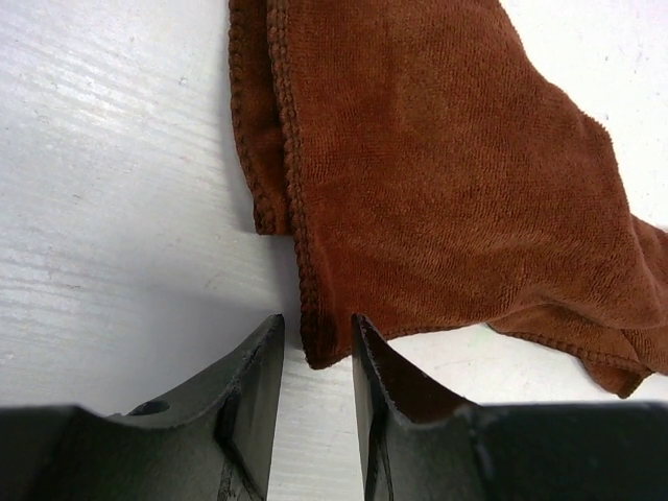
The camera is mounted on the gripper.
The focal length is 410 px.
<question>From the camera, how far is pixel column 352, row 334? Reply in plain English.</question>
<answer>The estimated depth of pixel column 352, row 334 from the camera is 137 mm.</answer>
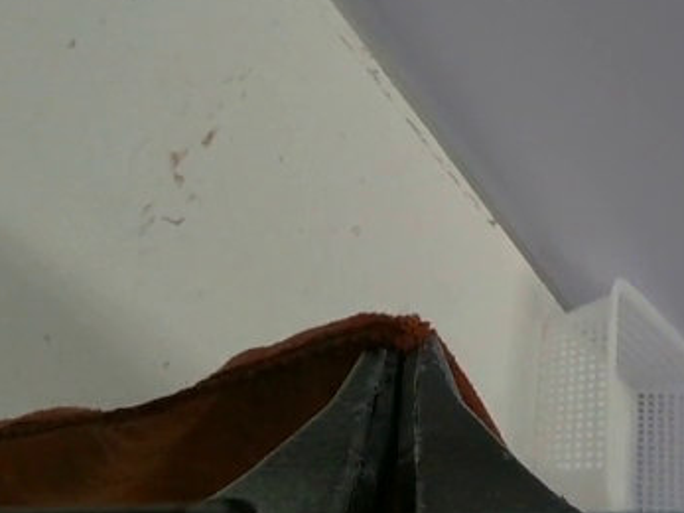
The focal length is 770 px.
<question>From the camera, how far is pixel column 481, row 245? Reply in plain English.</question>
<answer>The estimated depth of pixel column 481, row 245 from the camera is 811 mm.</answer>
